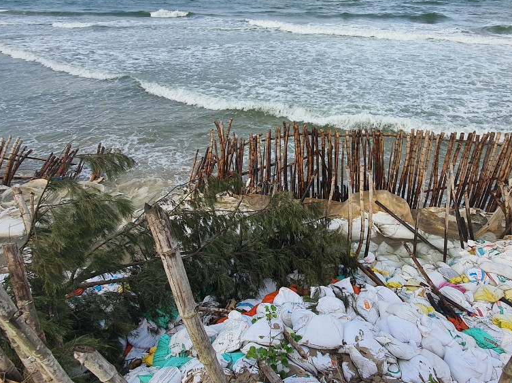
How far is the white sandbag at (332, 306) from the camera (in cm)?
359.9
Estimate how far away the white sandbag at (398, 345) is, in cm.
325.6
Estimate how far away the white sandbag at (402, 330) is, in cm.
345.7
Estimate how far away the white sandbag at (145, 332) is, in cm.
362.3
